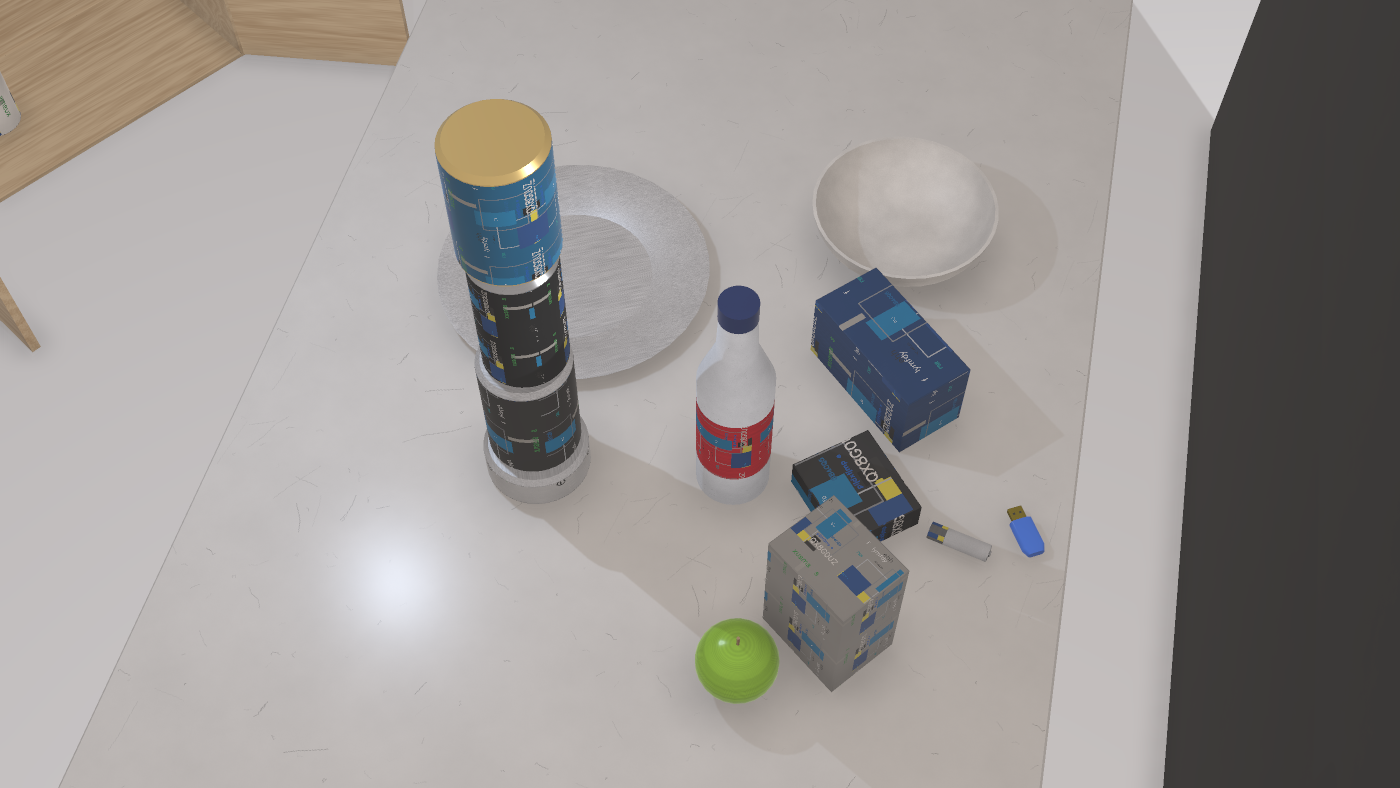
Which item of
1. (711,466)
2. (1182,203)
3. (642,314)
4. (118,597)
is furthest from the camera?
(1182,203)

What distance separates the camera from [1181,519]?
7.232 ft

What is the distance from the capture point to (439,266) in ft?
4.648

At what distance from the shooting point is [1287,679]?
1.523 metres

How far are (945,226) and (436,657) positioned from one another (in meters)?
0.596

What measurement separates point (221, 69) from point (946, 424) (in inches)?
69.39

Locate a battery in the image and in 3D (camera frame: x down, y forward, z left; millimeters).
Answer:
(959, 541), at (116, 1266, -204)

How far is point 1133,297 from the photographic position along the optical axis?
241.6cm

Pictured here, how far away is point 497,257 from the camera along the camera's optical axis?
1055 millimetres

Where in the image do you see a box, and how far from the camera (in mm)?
[833, 592], 1120 mm

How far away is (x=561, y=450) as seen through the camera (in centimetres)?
126.0

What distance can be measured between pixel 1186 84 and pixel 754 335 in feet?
5.798

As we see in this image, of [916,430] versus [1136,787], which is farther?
[1136,787]

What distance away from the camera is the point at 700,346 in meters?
1.387

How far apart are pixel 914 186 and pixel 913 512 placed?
35.1cm

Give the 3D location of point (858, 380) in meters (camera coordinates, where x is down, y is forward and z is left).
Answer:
(-0.011, 1.329, -0.131)

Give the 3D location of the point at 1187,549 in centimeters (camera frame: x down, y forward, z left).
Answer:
(20.6, 212.9, -64.5)

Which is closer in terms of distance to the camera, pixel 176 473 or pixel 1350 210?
pixel 1350 210

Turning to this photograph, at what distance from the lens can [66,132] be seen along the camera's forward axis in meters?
2.589
